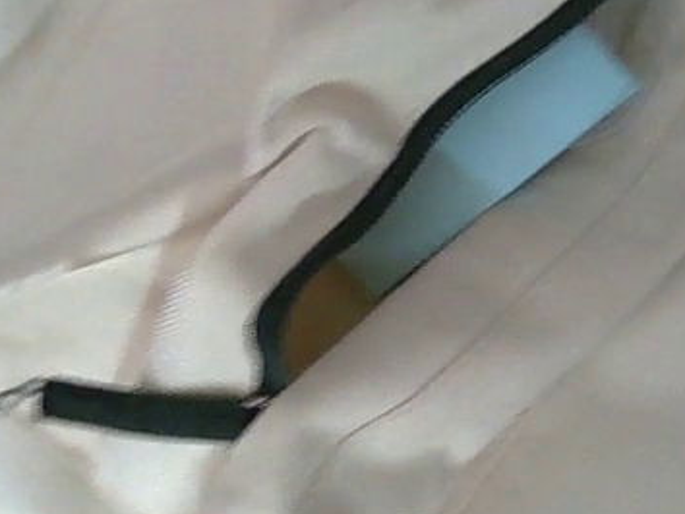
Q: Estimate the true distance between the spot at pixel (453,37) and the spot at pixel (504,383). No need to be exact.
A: 8 cm
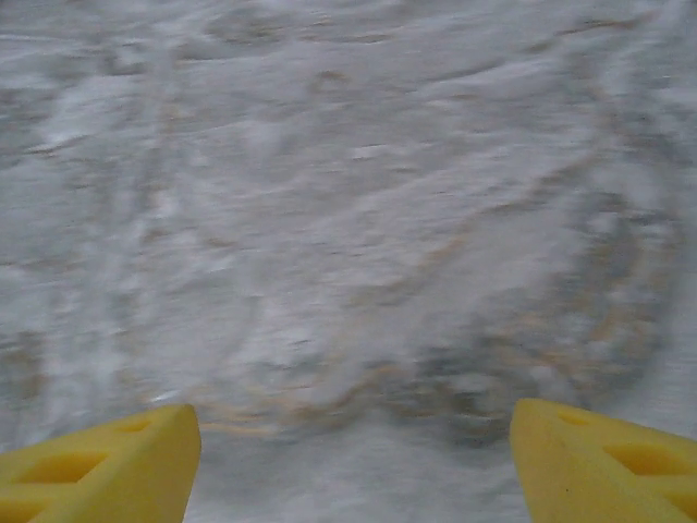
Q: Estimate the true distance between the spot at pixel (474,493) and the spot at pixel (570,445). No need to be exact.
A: 8 cm
